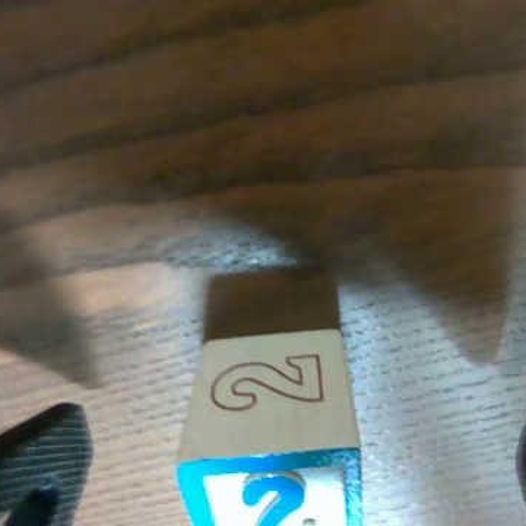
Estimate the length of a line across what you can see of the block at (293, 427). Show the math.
Real size ~ 2.8 cm
Edge pixels: (184, 427), (355, 427)
Apparent size = 355 - 184 = 171 px
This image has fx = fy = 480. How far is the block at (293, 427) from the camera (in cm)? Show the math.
Depth = focal length * real size / apparent size = 480 * 2.8 / 171 = 7.9 cm
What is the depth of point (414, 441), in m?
0.116
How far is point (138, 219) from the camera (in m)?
0.086
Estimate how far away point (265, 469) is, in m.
0.074
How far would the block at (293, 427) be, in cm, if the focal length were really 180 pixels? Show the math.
Depth = focal length * real size / apparent size = 180 * 2.8 / 171 = 2.9 cm
